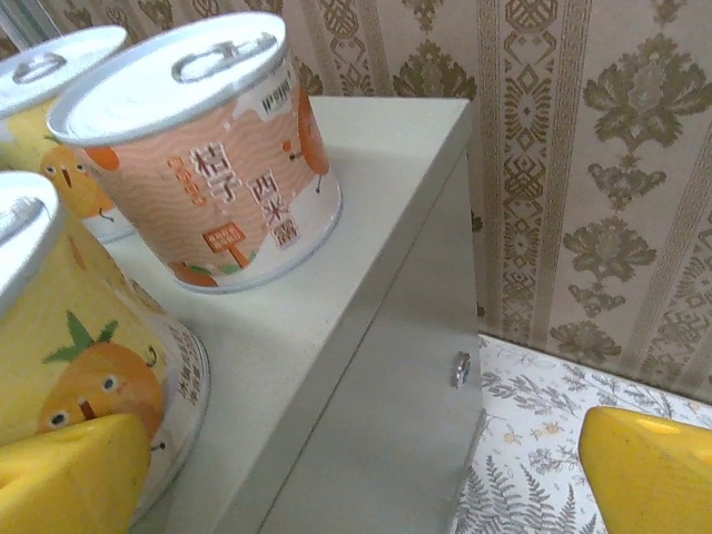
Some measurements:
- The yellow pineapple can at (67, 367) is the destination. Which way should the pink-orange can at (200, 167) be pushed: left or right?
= left
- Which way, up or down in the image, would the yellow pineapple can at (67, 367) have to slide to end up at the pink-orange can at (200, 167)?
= up
